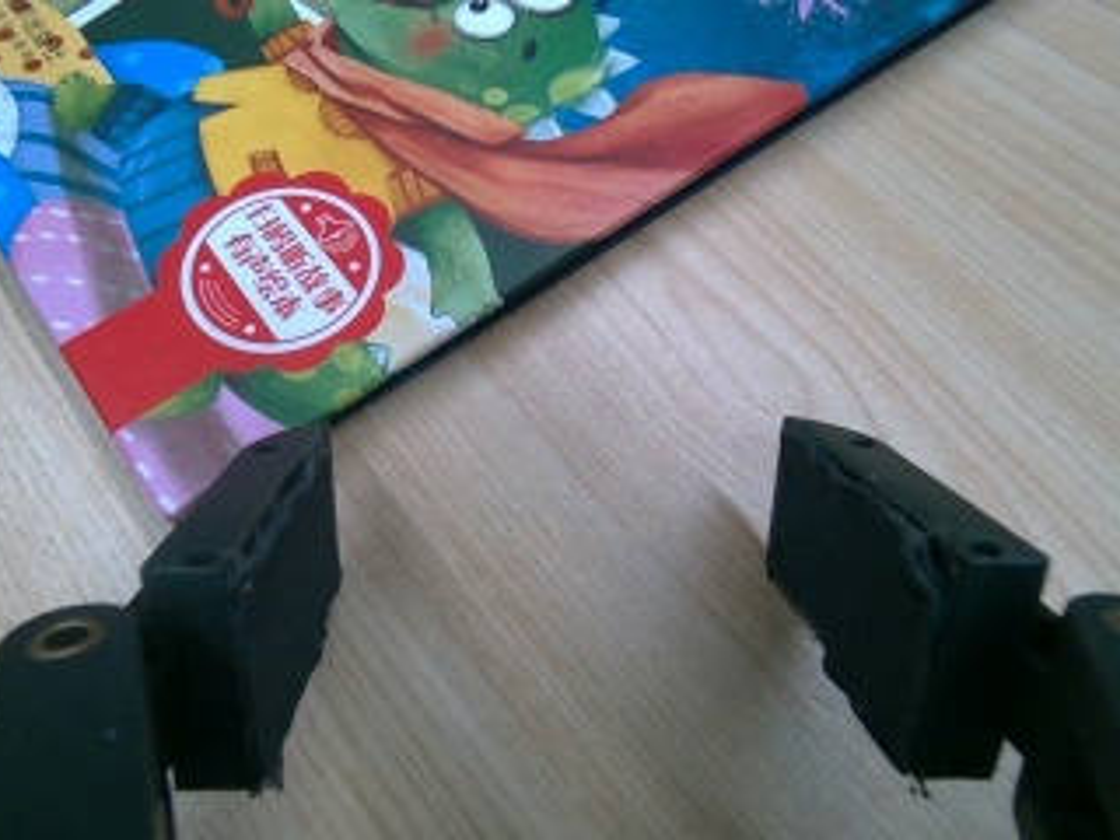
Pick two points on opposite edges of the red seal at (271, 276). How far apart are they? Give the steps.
Real size ≈ 5.6 cm
Edge pixels: (79, 381), (390, 213)
Size in the image = √((390 − 79)² + (381 − 213)²) = 353 px
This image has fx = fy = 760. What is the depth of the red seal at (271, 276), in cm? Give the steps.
Depth = focal length × real size ÷ size in the image = 760 × 5.6 ÷ 353 = 12.1 cm
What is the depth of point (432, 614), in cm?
10.5
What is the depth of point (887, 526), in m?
0.070
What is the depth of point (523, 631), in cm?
10.4
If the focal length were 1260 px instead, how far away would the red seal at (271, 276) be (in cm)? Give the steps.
Depth = focal length × real size ÷ size in the image = 1260 × 5.6 ÷ 353 = 20.0 cm
